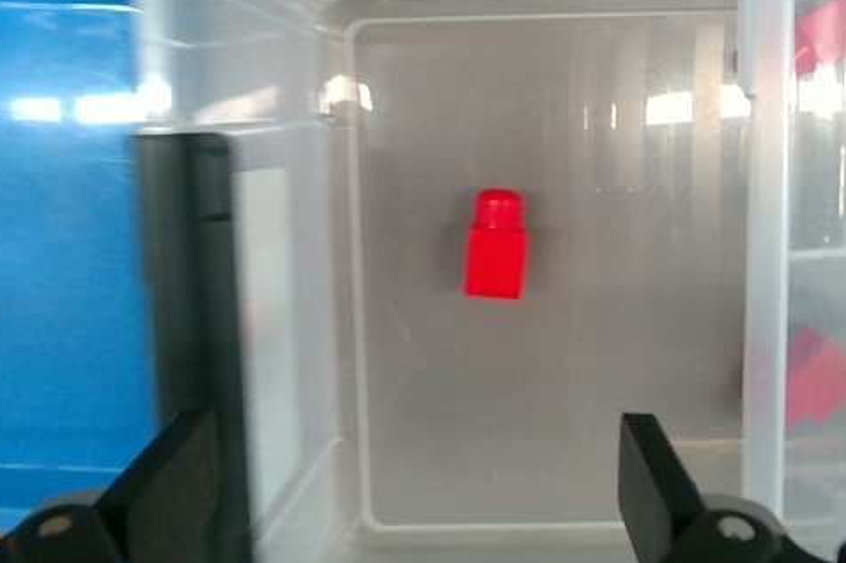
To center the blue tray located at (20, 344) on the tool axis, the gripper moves 25.8 cm left and 5.1 cm down.
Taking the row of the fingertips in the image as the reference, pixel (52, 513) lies below it.
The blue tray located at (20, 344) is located 36.0 cm from the end effector's fingertips.
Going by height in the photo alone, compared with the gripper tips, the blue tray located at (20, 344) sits higher.
